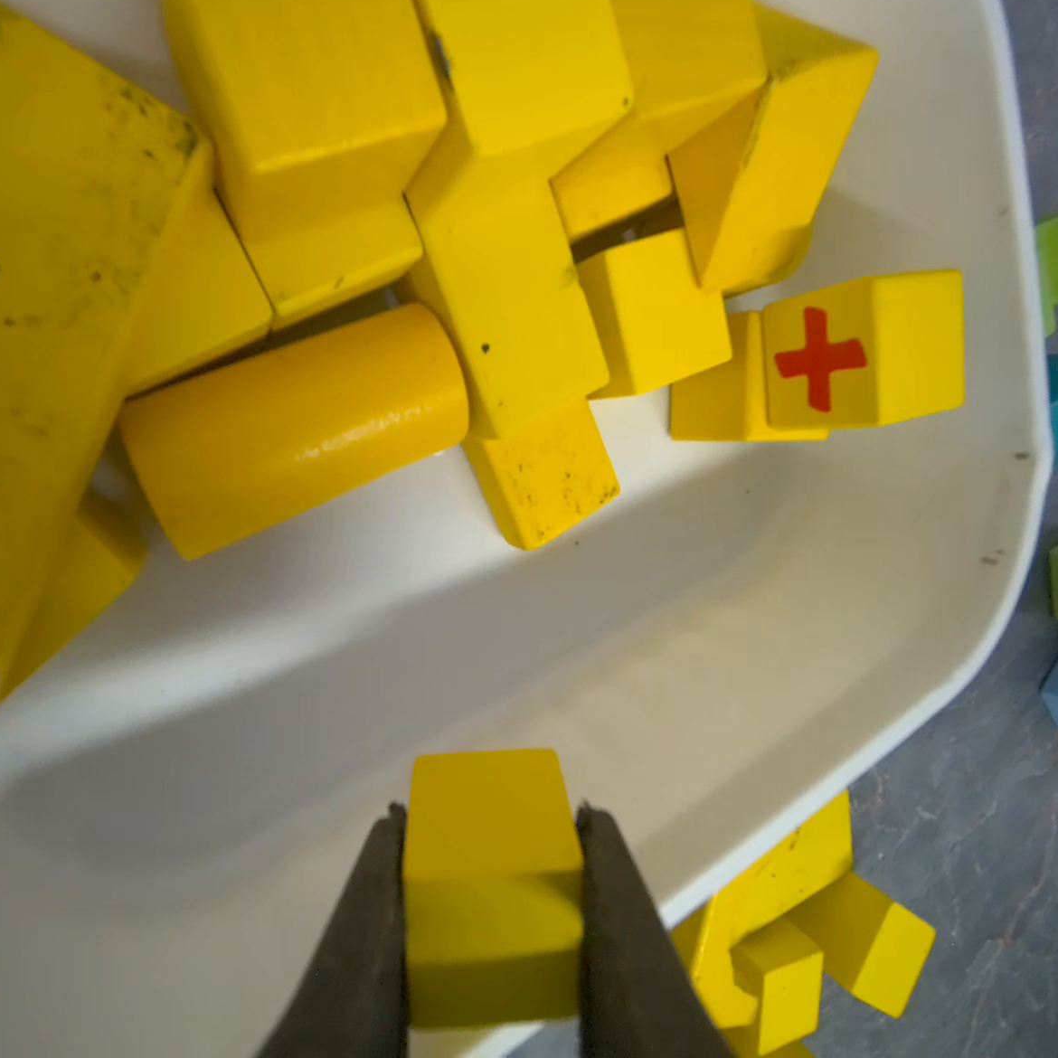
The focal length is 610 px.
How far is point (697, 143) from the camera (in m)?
0.127
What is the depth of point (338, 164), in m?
0.086
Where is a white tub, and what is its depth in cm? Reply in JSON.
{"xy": [83, 897], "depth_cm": 11.9}
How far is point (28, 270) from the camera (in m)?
0.080
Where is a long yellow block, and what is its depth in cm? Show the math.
Location: (269, 434)
Opposite edges: (143, 487), (455, 359)
Size in pixels = sqrt((455 - 143)^2 + (487 - 359)^2) = 337 px
Physical size ≈ 6.0 cm
Depth = focal length * physical size / size in pixels = 610 * 6.0 / 337 = 10.9 cm
